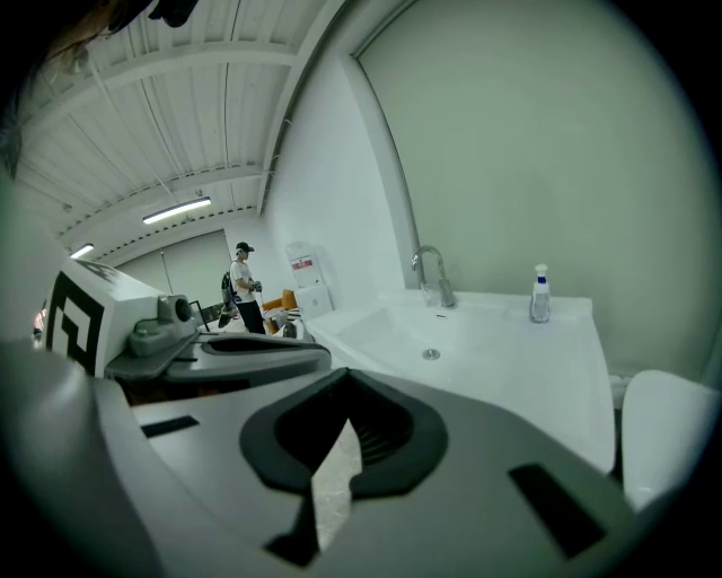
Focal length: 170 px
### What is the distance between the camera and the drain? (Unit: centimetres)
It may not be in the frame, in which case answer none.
About 57.0 centimeters

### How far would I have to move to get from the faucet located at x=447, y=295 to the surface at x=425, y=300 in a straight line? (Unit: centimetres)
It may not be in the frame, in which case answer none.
About 10.4 centimeters

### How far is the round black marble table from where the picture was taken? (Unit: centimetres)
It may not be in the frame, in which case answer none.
none

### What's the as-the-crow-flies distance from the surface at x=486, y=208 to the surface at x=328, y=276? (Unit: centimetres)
About 131.9 centimeters

